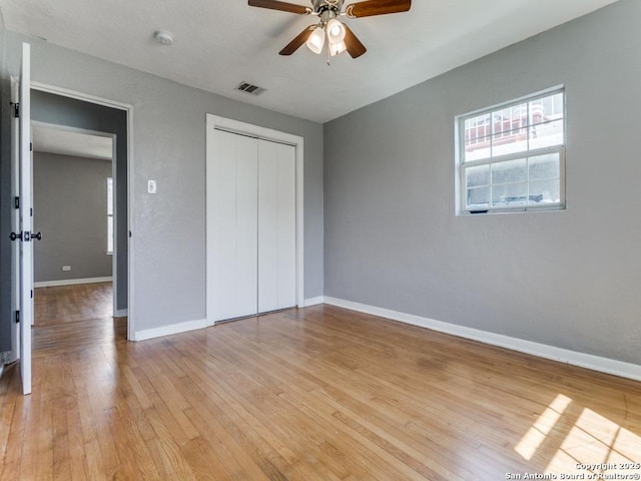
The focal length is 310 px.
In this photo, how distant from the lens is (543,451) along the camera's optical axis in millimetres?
1499

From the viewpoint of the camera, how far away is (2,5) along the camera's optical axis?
222cm

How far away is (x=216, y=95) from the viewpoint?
11.9 feet

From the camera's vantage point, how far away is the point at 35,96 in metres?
3.51

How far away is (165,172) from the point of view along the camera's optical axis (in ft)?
10.7

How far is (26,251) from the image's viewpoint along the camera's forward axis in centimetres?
204

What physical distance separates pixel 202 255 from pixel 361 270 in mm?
1997

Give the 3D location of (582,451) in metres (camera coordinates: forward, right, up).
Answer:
(1.50, 1.25, -1.01)

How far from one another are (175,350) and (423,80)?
370 cm

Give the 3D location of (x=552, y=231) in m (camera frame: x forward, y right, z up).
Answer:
(2.58, 1.90, 0.07)

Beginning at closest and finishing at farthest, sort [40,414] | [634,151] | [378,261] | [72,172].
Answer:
1. [40,414]
2. [634,151]
3. [378,261]
4. [72,172]

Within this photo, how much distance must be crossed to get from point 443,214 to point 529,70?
143cm

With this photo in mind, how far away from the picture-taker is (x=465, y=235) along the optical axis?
3.15 meters

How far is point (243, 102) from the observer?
387 cm

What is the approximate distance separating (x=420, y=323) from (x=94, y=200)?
23.3 ft

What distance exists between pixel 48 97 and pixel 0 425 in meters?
3.45

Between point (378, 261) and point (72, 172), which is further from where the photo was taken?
point (72, 172)

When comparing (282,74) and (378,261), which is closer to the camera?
(282,74)

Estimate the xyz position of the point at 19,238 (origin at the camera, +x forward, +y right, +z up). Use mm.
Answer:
(2047, -1962, 10)

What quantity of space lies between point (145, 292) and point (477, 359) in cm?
312

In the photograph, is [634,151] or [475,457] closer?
[475,457]

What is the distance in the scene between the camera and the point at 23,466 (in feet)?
4.65

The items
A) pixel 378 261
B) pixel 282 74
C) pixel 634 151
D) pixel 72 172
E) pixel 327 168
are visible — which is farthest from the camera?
pixel 72 172
